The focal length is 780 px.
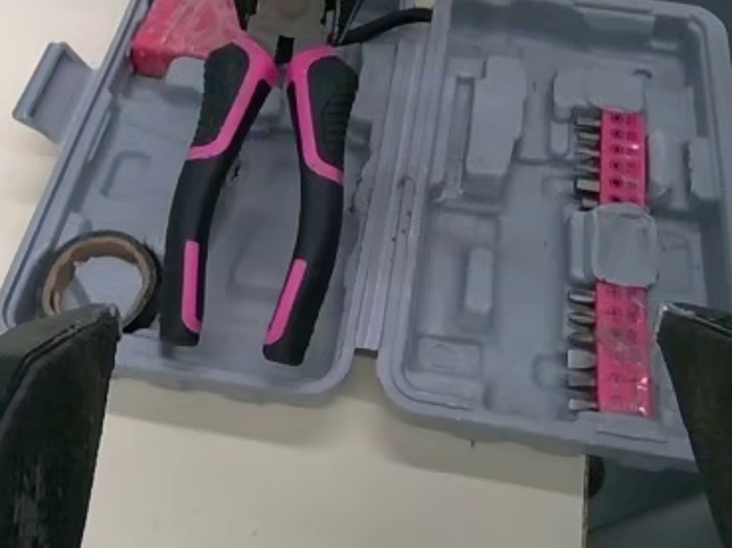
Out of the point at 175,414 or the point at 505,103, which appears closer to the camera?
the point at 175,414

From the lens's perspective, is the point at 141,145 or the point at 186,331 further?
the point at 141,145

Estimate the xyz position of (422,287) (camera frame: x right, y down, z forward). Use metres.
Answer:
(0.019, 0.005, 0.269)

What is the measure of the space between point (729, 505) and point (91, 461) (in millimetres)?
72

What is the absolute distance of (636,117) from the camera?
0.982 feet

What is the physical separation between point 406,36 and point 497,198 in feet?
0.27

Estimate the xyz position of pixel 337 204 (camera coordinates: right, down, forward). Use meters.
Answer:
(-0.009, -0.021, 0.240)

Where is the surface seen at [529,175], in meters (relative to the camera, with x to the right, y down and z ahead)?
(0.061, -0.037, 0.296)

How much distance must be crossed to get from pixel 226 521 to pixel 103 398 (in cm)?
15.4

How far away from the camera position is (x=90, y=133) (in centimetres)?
28.8

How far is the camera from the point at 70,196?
276 millimetres

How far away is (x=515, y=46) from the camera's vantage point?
1.087 ft

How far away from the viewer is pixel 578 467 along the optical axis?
25.2cm

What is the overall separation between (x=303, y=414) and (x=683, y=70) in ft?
0.69

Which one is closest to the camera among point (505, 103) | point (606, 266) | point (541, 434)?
point (541, 434)

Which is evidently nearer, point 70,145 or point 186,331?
point 186,331

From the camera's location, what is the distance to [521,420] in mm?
236

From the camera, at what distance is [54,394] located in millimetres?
77

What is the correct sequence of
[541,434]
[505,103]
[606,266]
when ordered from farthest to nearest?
[505,103] > [606,266] > [541,434]

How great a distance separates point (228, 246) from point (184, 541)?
99 millimetres

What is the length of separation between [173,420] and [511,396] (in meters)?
0.11

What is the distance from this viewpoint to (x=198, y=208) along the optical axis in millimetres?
238

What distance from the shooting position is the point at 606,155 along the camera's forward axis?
0.949 ft
